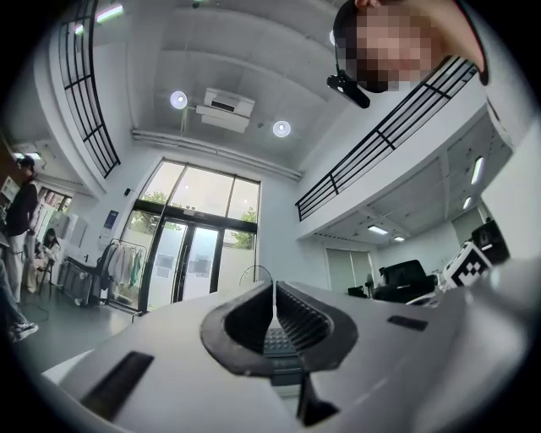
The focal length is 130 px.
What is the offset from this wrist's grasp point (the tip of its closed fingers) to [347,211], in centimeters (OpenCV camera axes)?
(162.0, -15.8, 240.3)

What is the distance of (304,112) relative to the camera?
352.1 centimetres

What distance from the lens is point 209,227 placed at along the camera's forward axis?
3.231 metres

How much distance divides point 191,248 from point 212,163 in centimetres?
278.6

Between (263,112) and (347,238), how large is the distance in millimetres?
5639

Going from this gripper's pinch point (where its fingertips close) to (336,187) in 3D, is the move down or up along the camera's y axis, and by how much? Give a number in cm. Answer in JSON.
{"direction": "up", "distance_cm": 77.6}

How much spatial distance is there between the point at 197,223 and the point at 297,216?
10.197 ft

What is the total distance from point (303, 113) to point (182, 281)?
600.9 centimetres

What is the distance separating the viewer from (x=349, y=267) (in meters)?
4.358

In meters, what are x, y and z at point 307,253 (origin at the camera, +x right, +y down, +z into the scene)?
(1.110, 1.146, 3.803)

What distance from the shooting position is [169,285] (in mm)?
2235

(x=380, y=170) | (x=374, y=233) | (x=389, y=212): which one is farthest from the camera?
(x=374, y=233)

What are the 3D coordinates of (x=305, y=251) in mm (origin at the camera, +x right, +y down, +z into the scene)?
(1054, 1090, 3806)

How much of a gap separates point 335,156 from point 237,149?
337.7 cm

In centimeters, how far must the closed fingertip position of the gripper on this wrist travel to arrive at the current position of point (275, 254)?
341.4

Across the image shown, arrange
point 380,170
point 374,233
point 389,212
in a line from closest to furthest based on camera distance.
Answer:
1. point 380,170
2. point 389,212
3. point 374,233

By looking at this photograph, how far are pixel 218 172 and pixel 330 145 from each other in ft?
12.510

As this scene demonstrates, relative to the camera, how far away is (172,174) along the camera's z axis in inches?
133.53

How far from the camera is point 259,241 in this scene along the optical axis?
337.8 cm

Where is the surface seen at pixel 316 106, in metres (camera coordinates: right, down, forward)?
(1.482, -3.660, 3.282)

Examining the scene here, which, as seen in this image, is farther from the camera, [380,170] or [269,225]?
[269,225]

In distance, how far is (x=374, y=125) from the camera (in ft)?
6.953

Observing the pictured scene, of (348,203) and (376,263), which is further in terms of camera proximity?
(376,263)

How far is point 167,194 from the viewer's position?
10.111 ft

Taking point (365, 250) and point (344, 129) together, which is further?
point (365, 250)

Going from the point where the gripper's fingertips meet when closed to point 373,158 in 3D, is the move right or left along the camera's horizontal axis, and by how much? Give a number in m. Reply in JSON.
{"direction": "right", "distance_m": 2.177}

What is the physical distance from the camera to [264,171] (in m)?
4.507
